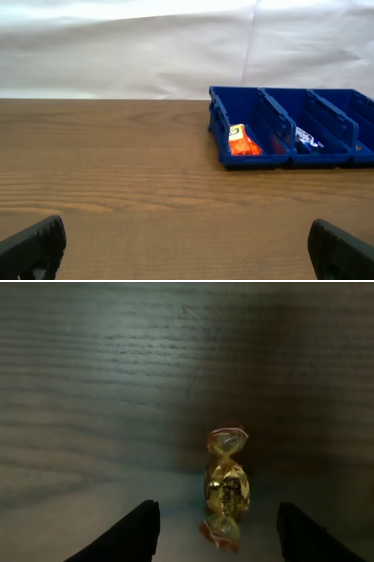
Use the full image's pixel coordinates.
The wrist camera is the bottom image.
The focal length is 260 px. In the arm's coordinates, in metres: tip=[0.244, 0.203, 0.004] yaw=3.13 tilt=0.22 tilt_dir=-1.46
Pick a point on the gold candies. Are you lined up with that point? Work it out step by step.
Gold candies: at (226, 488)
Where the gripper would land: (222, 502)
Offset right in the picture: about 0.001 m
Offset up in the picture: about 0.009 m
Picture right, in the arm's axes = (cos(yaw), sin(yaw)) = (cos(3.13), sin(3.13)) = (-1.000, 0.012)
Picture up, in the arm's axes = (-sin(yaw), cos(yaw)) = (-0.012, -1.000)
Move = offset right * picture right + offset up * picture up = 0.001 * (-1.000, 0.012) + 0.009 * (-0.012, -1.000) = (-0.001, -0.009) m
Goal = tip + move = (0.244, 0.203) + (-0.001, -0.009) = (0.243, 0.194) m
Length of the move = sqrt((-0.001)^2 + (-0.009)^2) = 0.009 m
Lined up (within 0.02 m)? 0.009 < 0.02, so yes
